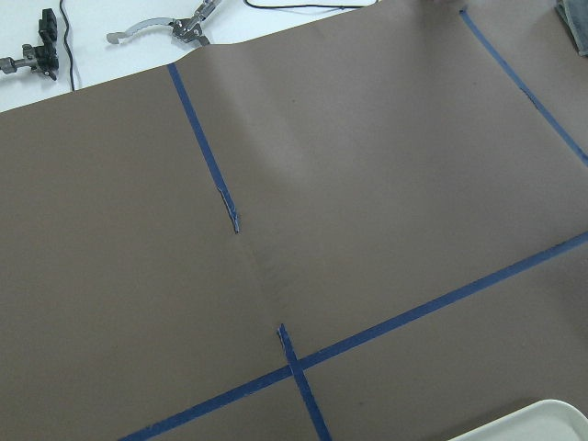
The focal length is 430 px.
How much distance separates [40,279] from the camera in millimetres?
413

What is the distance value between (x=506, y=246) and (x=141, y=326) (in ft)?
1.216

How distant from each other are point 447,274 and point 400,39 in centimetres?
32.2

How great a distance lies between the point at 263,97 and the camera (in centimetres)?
51.5

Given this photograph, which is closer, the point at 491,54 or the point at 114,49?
the point at 491,54

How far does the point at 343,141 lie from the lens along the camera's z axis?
49.1 cm

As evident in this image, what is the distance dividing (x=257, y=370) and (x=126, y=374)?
11.6 cm

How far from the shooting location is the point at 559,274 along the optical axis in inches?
16.89

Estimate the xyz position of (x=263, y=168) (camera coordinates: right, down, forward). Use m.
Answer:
(-0.035, -0.060, 0.473)

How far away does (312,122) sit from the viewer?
502 millimetres

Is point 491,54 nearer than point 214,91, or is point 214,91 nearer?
point 214,91

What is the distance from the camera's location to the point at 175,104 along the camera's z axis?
50.8cm

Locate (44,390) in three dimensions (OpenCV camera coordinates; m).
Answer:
(-0.218, 0.146, 0.371)

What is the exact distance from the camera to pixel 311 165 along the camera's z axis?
0.476 m

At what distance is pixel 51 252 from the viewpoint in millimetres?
425

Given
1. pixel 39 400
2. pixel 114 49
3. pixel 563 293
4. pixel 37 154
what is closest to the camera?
pixel 39 400

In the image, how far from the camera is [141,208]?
17.67 inches

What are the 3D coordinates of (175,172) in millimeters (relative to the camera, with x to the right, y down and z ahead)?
(-130, -56, 468)

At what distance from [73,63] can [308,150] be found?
42.3 cm

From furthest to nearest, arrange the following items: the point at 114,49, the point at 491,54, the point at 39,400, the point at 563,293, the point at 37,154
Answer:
the point at 114,49, the point at 491,54, the point at 37,154, the point at 563,293, the point at 39,400

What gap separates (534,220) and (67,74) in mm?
664

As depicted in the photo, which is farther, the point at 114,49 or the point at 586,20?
the point at 114,49

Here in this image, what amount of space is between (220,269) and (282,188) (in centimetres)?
11.1
